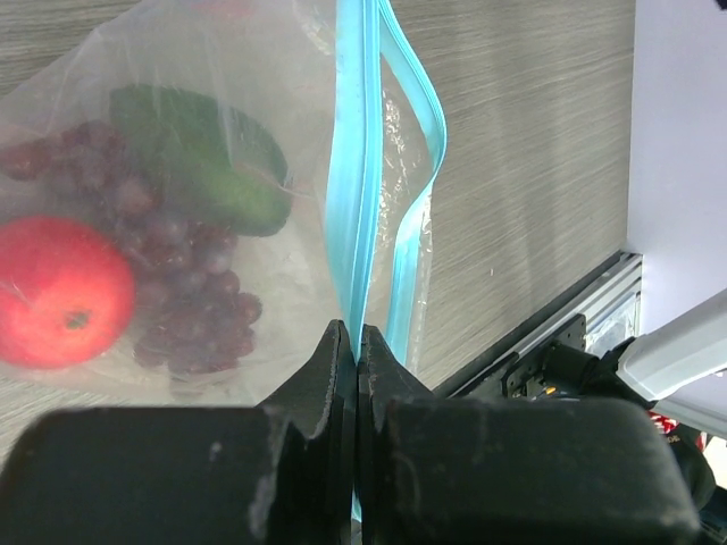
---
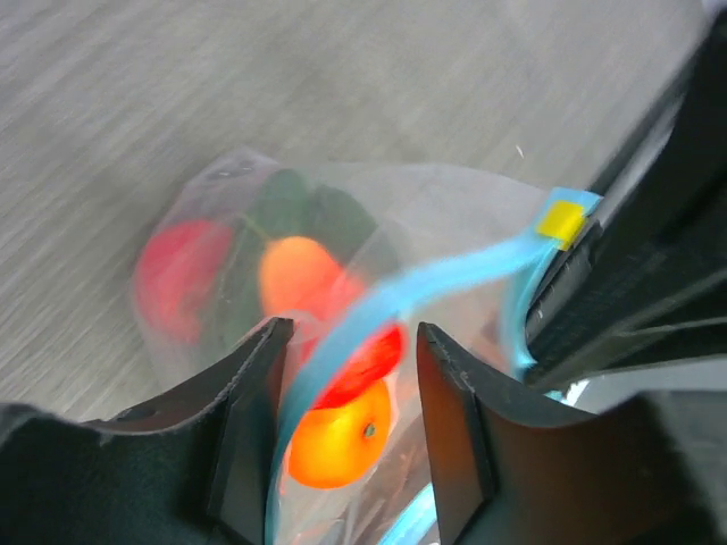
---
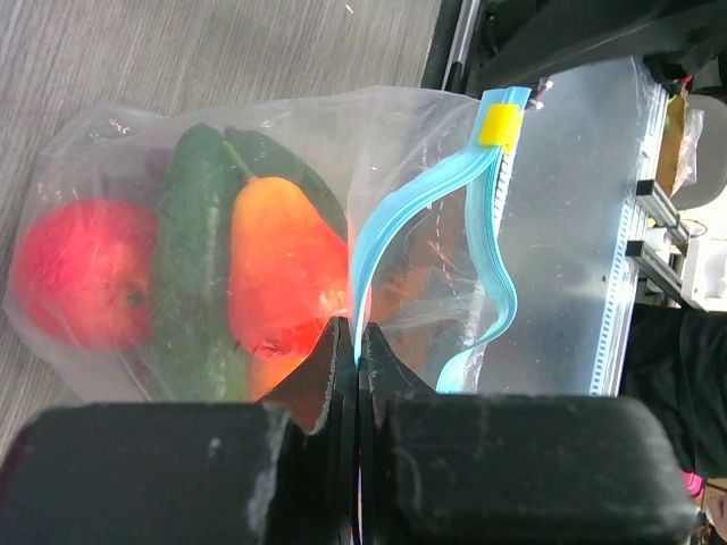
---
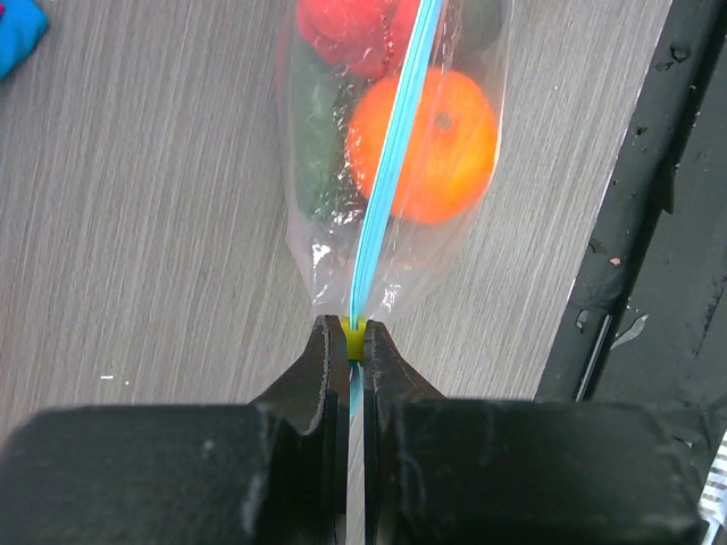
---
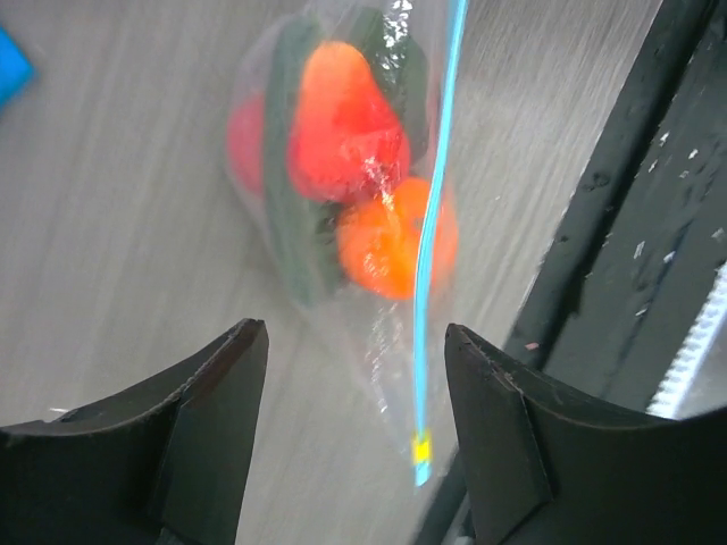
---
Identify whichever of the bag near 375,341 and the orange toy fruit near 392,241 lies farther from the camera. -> bag
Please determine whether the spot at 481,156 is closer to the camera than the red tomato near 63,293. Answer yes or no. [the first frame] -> no
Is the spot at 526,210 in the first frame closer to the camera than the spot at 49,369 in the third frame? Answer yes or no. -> no
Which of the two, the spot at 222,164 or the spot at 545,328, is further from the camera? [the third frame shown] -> spot at 545,328
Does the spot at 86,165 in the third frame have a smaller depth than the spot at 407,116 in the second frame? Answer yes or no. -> yes
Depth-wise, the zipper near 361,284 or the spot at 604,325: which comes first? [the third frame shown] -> zipper near 361,284
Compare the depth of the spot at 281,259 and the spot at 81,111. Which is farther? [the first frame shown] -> spot at 281,259
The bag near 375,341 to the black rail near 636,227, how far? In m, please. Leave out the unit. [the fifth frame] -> 0.241
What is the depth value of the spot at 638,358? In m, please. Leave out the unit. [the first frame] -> 0.489
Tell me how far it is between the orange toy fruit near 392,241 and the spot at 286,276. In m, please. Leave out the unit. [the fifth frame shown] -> 0.142
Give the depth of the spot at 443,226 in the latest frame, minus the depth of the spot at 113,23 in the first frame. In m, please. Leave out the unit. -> 0.115
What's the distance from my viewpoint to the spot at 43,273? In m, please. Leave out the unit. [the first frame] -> 0.242
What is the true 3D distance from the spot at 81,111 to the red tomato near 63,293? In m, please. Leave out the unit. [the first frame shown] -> 0.108
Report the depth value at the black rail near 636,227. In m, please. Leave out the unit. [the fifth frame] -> 0.373
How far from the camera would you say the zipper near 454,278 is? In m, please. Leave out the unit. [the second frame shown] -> 0.143
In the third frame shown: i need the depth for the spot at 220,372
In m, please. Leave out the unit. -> 0.192
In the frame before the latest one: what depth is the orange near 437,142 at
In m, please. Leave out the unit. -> 0.197
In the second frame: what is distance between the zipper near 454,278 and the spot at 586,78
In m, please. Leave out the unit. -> 0.442
